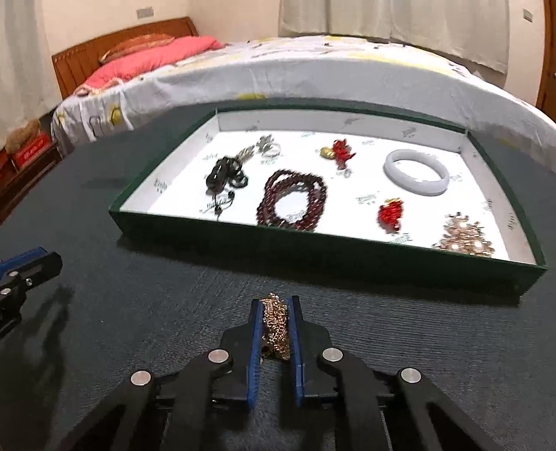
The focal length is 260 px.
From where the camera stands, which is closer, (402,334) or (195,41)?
(402,334)

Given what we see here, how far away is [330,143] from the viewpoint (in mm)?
271

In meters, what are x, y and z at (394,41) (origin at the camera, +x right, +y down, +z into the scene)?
(0.773, -1.256, 1.240)

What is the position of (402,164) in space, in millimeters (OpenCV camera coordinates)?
(128, -65, 234)

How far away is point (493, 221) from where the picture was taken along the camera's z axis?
0.546 feet

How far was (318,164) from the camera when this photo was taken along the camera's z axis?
0.241 metres

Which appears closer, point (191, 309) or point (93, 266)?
point (191, 309)

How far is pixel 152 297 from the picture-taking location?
15.0 cm

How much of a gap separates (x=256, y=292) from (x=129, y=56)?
142.5 centimetres

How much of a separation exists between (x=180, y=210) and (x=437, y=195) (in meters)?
0.229

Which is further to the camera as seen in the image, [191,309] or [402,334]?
[191,309]

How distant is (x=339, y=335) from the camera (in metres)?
0.124

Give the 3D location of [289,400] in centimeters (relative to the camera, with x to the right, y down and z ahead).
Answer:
(0.6, 8.4, 10.2)

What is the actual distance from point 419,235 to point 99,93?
45.67 inches

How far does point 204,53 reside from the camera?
44.71 inches

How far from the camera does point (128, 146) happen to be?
0.352 meters

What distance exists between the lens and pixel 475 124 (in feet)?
1.178

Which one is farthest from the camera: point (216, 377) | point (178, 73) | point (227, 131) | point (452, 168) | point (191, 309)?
point (178, 73)

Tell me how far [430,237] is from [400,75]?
0.397m

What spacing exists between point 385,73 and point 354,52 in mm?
232

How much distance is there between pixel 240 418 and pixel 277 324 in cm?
5.4

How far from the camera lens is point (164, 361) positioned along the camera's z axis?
0.390 feet

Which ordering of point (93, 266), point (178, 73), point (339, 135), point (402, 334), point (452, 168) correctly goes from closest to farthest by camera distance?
point (402, 334), point (93, 266), point (452, 168), point (339, 135), point (178, 73)
